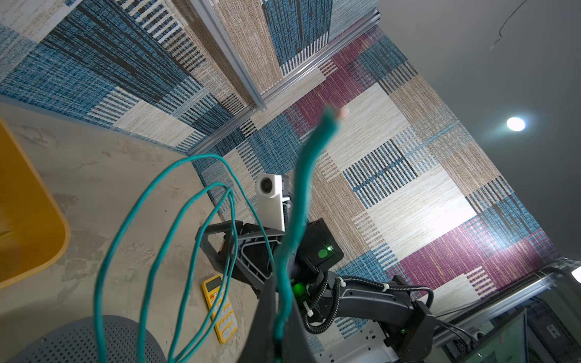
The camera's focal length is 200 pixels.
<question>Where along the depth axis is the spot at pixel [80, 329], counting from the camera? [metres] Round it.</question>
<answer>It's about 0.23 m away.</answer>
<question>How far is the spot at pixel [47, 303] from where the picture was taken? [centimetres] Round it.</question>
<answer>Depth: 27 cm.</answer>
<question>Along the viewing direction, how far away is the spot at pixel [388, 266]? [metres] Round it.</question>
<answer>Somewhere near 0.74 m.</answer>
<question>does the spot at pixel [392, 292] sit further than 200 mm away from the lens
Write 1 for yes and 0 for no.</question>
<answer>1</answer>
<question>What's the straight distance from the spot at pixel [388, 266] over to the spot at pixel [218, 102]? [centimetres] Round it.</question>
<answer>Estimated: 84 cm.</answer>
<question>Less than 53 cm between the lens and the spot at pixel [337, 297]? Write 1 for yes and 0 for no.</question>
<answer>1</answer>
